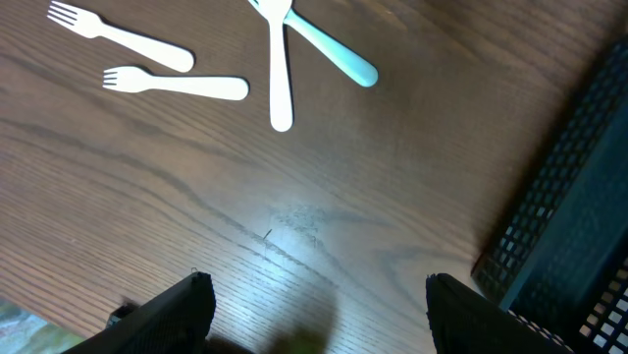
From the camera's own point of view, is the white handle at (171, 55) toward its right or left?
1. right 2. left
2.
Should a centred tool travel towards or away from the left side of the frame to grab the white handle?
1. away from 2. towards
2.
